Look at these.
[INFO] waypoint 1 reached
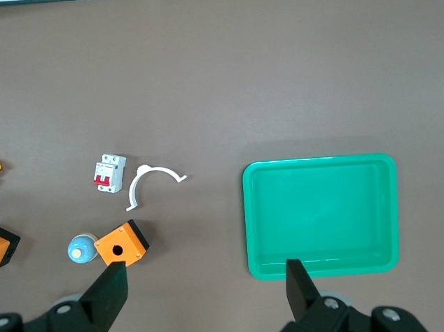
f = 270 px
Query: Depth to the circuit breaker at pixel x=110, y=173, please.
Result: 54.6 cm
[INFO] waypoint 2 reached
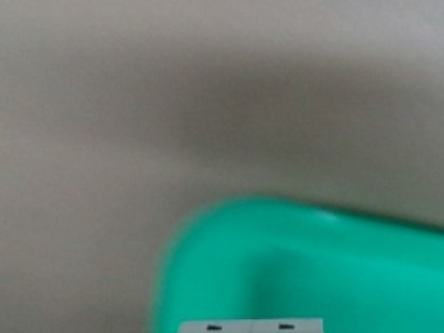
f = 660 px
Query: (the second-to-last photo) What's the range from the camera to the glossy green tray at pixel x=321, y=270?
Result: 59.8 cm
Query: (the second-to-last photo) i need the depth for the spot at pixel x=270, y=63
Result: 59.2 cm
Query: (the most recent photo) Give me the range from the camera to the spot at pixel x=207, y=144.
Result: 24.6 cm
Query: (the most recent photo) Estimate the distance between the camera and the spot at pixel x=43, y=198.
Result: 26.7 cm
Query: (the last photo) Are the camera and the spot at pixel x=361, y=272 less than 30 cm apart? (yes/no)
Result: yes
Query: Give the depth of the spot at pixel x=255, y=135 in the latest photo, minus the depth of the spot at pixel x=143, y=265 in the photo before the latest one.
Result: -38.5 cm
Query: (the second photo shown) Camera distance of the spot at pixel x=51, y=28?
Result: 25.4 cm
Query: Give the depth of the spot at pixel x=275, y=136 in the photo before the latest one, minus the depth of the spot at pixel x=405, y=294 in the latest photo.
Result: 36.8 cm
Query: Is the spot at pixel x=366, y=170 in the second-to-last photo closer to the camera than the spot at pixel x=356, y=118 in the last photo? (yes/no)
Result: no
